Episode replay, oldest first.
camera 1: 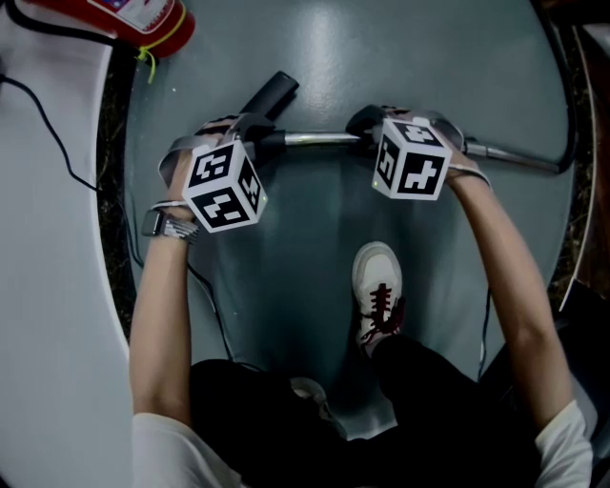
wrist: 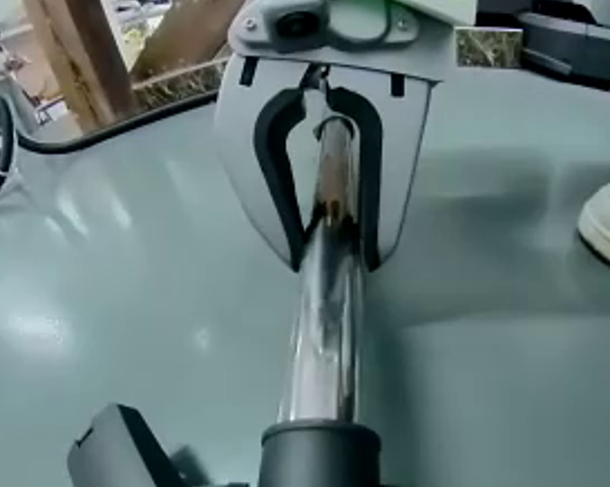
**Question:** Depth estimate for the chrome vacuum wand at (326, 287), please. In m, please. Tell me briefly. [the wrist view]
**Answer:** Looks like 0.136 metres.

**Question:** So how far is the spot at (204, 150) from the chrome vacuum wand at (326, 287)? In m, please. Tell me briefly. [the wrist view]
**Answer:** Around 0.530 metres.

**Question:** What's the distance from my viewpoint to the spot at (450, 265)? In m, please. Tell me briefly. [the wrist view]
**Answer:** 0.246 metres.

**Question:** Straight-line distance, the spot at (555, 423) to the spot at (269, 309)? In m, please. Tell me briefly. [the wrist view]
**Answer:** That's roughly 0.197 metres.

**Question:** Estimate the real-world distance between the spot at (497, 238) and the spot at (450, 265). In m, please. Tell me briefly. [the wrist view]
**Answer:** About 0.057 metres.

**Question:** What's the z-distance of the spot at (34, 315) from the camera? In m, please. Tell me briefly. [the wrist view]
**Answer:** The camera is 0.306 metres from the spot at (34, 315).

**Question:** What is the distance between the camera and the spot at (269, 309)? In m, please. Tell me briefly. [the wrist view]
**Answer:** The depth is 0.243 metres.

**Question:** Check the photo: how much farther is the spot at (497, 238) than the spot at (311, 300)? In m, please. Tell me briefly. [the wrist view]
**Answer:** 0.131 metres behind.

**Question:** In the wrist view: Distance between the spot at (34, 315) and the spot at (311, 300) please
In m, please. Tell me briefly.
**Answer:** Approximately 0.346 metres.

